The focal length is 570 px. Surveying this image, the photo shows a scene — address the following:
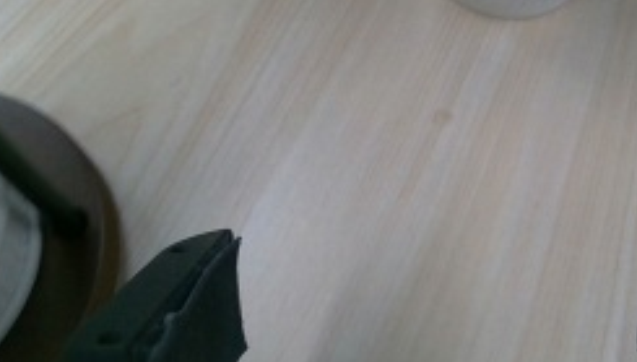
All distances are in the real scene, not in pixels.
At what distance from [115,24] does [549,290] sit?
16.3 centimetres

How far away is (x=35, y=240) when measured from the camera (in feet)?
0.47

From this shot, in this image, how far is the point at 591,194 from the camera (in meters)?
0.16

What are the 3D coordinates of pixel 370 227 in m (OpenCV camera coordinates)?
(0.015, 0.014, 0.161)

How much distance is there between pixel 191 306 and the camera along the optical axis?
0.08 meters

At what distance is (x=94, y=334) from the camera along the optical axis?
0.07m

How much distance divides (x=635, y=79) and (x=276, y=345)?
0.15 meters

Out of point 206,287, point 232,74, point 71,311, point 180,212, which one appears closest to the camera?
point 206,287

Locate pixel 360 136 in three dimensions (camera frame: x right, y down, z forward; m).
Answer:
(0.013, -0.013, 0.176)

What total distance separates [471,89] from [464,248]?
0.06m

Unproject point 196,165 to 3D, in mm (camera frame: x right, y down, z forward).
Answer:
(-35, -4, 173)

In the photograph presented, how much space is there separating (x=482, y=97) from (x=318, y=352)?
9.7 centimetres

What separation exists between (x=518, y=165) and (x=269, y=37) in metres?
0.09

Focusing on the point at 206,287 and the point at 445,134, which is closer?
the point at 206,287

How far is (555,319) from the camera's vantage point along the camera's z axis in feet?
0.47

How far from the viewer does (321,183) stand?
0.17m

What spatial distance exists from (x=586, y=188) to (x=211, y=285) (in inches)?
4.89

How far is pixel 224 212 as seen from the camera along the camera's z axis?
0.17m

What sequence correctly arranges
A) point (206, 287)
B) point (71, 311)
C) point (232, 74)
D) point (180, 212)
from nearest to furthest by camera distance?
point (206, 287)
point (71, 311)
point (180, 212)
point (232, 74)

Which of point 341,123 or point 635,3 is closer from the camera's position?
point 341,123

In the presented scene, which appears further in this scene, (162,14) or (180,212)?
(162,14)

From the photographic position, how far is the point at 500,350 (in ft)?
0.46

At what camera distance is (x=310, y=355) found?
0.472 ft
